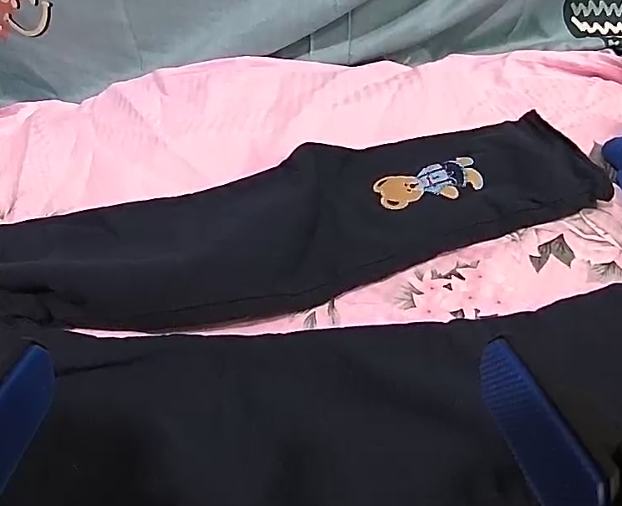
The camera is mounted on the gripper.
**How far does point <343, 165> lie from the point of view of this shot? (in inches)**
roughly 15.6 inches

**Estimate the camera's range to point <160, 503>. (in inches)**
roughly 8.2 inches

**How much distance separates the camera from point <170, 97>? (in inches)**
roughly 19.7 inches

